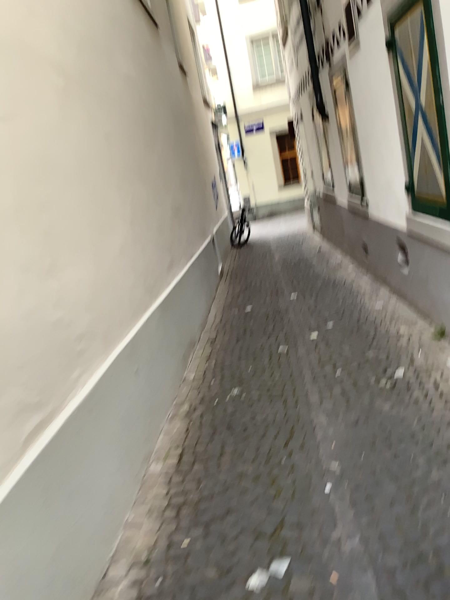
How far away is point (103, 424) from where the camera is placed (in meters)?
2.36

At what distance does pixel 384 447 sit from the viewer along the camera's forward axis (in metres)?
2.65

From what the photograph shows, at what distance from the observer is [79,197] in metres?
2.62

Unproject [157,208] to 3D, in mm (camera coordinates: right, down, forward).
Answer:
(-604, -787, 4387)

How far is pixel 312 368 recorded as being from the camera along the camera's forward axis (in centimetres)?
393

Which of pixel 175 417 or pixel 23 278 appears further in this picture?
pixel 175 417

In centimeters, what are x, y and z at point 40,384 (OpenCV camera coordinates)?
(-71, 33, 190)

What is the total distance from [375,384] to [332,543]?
59.4 inches

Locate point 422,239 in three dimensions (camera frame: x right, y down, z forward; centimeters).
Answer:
(162, -49, 414)

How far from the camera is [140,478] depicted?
8.89 ft

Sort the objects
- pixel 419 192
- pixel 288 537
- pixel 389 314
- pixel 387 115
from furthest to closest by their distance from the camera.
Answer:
pixel 389 314 > pixel 387 115 > pixel 419 192 > pixel 288 537

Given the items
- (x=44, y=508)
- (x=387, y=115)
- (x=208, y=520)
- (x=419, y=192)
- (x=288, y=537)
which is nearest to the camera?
(x=44, y=508)

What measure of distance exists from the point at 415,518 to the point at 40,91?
8.19 feet

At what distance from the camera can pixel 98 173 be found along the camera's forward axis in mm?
2969

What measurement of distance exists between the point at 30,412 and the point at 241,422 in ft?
5.54

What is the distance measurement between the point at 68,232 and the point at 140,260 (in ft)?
4.04

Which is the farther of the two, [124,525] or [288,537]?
[124,525]

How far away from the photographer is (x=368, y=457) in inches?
102

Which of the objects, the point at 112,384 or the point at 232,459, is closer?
the point at 112,384

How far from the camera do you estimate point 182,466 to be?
2799mm

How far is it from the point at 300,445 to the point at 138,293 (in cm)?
147

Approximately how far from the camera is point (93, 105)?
3.05 m

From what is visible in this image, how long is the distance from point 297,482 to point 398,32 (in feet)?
10.5
